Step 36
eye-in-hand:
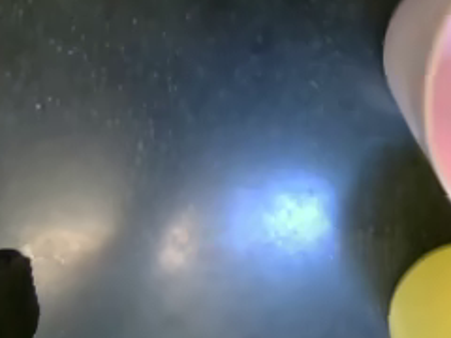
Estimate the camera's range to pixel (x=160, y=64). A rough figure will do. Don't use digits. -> two hundred nine millimetres
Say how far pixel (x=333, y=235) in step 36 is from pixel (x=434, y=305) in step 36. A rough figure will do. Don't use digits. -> forty-six millimetres
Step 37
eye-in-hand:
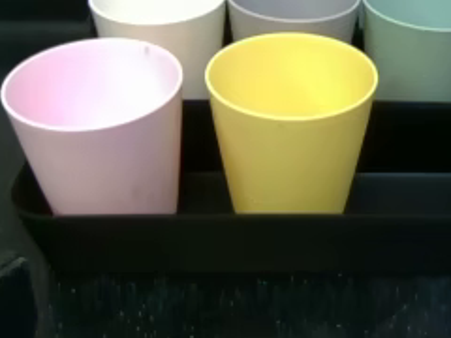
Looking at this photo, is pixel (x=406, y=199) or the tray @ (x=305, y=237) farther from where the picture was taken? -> pixel (x=406, y=199)
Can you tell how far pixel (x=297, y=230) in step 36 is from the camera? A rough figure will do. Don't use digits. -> two hundred twenty-five millimetres
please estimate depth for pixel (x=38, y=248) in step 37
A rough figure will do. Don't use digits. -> three hundred one millimetres
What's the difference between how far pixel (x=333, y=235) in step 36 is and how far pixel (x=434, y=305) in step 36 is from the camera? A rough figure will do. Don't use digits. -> thirty-one millimetres
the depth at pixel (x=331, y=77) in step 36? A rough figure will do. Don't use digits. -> two hundred ten millimetres
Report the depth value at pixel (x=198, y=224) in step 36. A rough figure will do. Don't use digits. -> two hundred twenty-three millimetres
